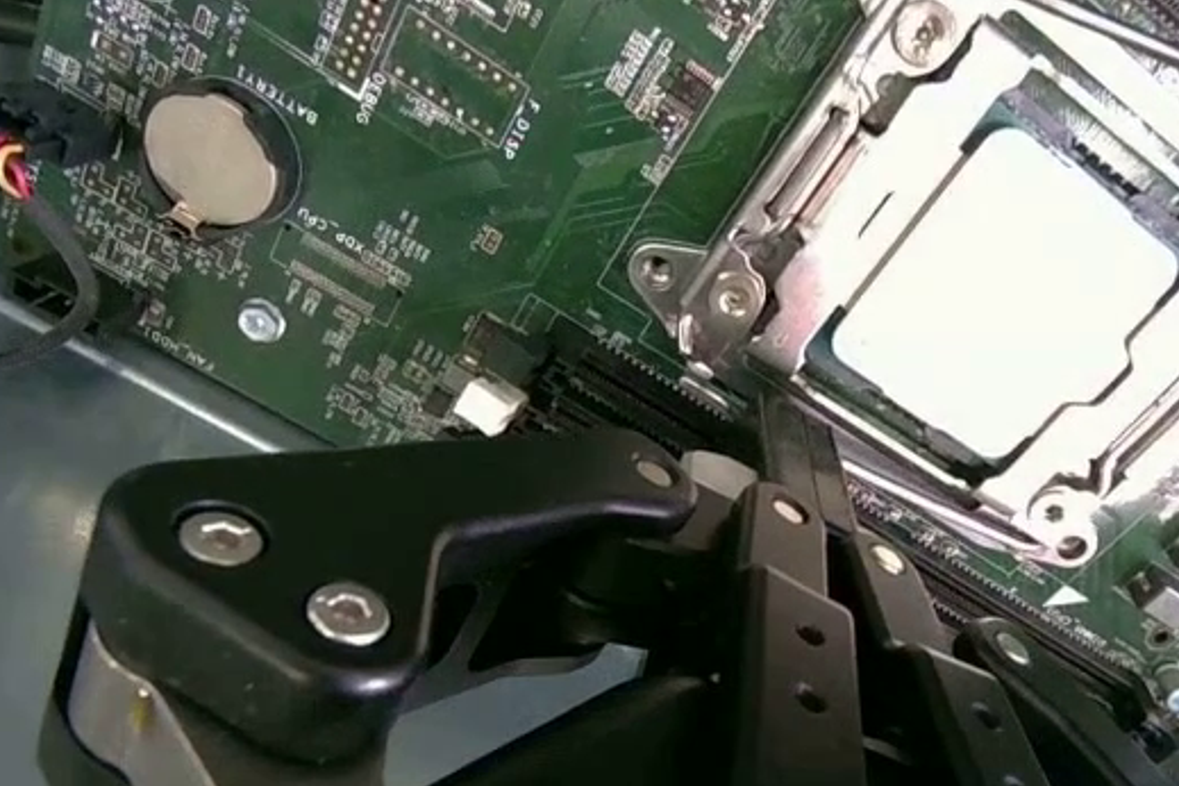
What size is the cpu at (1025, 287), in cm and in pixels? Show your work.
Physical span ≈ 4.3 cm
Opposite edges: (921, 419), (1102, 191)
Span in pixels = √((1102 - 921)² + (419 - 191)²) = 291 px
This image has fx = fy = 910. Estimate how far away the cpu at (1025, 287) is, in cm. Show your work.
Distance from the camera = focal length · physical span / span in pixels = 910 · 4.3 / 291 = 13.4 cm
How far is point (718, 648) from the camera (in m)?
0.09
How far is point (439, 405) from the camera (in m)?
0.16
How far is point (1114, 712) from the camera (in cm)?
18.5
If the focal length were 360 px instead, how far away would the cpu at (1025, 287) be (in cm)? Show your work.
Distance from the camera = focal length · physical span / span in pixels = 360 · 4.3 / 291 = 5.3 cm
